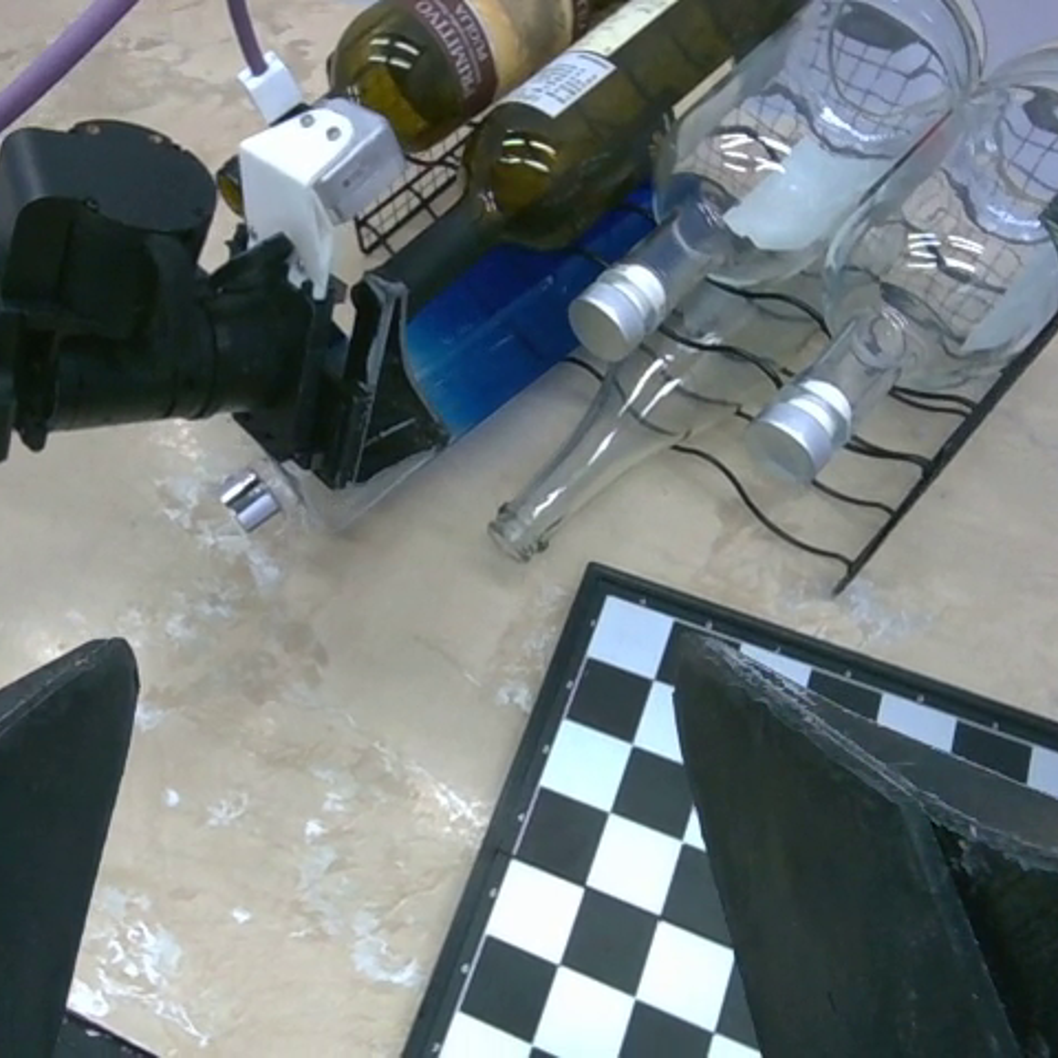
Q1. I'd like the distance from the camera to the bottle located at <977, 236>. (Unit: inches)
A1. The depth of the bottle located at <977, 236> is 15.1 inches.

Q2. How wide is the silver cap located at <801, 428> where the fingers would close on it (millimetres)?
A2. The silver cap located at <801, 428> is approximately 39 millimetres in width.

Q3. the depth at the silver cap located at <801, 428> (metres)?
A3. The silver cap located at <801, 428> appears at a camera distance of 0.374 metres.

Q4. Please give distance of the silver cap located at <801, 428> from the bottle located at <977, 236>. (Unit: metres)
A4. The silver cap located at <801, 428> and the bottle located at <977, 236> sit about 0.111 metres from each other.

